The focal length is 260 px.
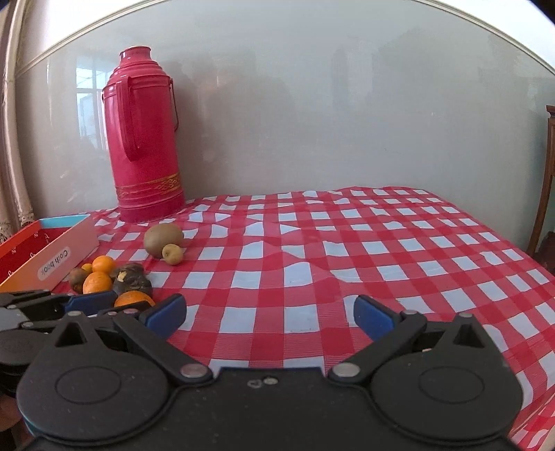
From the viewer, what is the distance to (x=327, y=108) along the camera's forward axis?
20.74 inches

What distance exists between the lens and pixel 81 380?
1.65 inches

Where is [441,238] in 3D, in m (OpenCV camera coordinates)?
(0.259, 0.005, 0.332)

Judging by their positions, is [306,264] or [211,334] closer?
[211,334]

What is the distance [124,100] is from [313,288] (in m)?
0.418

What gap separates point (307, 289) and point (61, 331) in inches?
8.87

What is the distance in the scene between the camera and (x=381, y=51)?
46.0cm

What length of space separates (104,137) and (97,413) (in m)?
0.713

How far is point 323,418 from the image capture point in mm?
41

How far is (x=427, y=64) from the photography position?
460 millimetres

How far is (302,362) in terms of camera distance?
0.581ft

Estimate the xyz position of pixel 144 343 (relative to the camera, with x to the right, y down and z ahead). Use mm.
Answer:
(-37, 32, 65)

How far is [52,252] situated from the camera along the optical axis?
0.865 ft

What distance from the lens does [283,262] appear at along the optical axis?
30.6 centimetres

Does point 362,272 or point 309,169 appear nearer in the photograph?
point 362,272

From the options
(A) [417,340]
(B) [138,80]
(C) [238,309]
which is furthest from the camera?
(B) [138,80]

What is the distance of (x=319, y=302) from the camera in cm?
23.8

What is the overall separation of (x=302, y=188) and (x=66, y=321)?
0.571 m

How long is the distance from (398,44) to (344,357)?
673 mm

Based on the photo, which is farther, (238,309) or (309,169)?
(309,169)

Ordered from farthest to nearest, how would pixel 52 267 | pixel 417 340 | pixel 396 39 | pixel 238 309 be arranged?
pixel 396 39, pixel 52 267, pixel 238 309, pixel 417 340

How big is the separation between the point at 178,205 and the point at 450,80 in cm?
75.6

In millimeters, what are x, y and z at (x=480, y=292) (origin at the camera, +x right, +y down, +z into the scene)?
(232, 64, 212)
